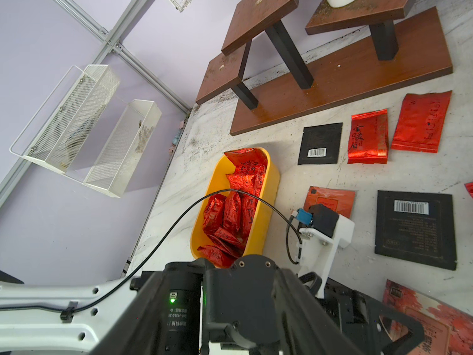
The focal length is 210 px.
### Swinging the camera right or left would put the red foil tea bag near 418,133 closer to the centre of view. Which is it?
Right

### For someone facing the lens head-on, which arm, right or left, would have to reach across their body to touch the red foil tea bag near 418,133?
Right

